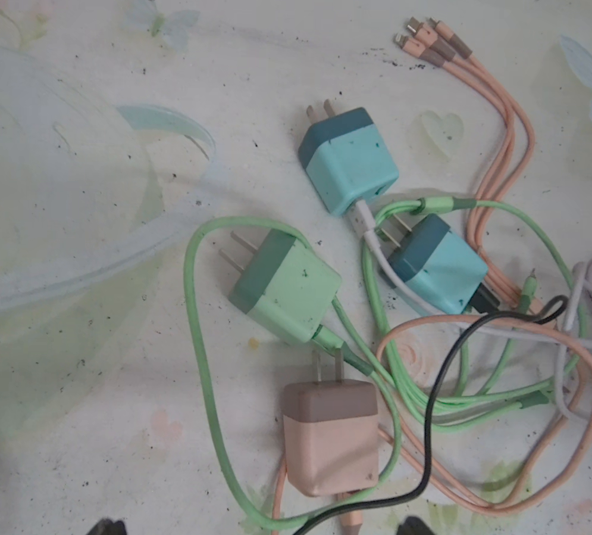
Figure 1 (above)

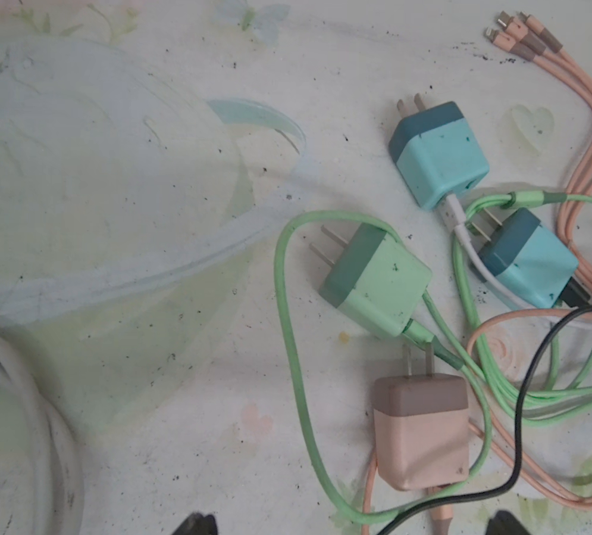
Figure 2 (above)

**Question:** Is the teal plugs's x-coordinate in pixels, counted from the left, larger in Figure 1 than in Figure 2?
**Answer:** no

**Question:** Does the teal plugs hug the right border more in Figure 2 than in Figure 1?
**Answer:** yes

